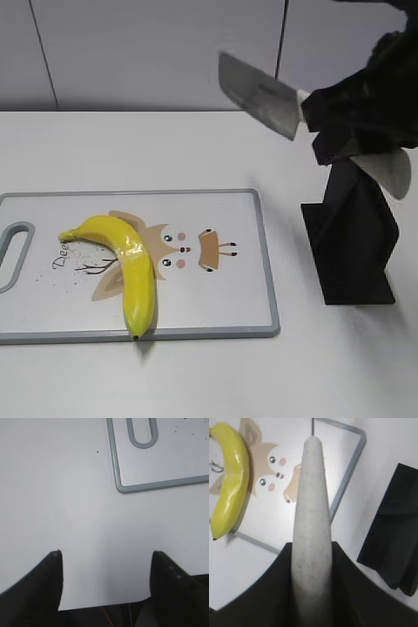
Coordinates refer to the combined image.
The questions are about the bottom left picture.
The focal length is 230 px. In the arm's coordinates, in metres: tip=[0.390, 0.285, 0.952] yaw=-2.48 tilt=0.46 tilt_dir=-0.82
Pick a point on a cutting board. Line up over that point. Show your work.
Cutting board: pixel (138, 486)
Going straight down, the gripper lands at: (110, 545)
Offset right in the picture ≈ 0.039 m
Offset up in the picture ≈ 0.081 m
Picture right, in the arm's axes = (cos(yaw), sin(yaw)) = (cos(-2.48), sin(-2.48)) = (-0.789, -0.614)
Picture up, in the arm's axes = (-sin(yaw), cos(yaw)) = (0.614, -0.789)
Move = offset right × picture right + offset up × picture up = 0.039 × (-0.789, -0.614) + 0.081 × (0.614, -0.789) = (0.019, -0.088) m
New position = tip + move = (0.390, 0.285) + (0.019, -0.088) = (0.409, 0.197) m
Distance to move = √(0.019² + (-0.088)²) = 0.090 m
Lined up already (within 0.02 m)? 0.090 ≥ 0.02, so no
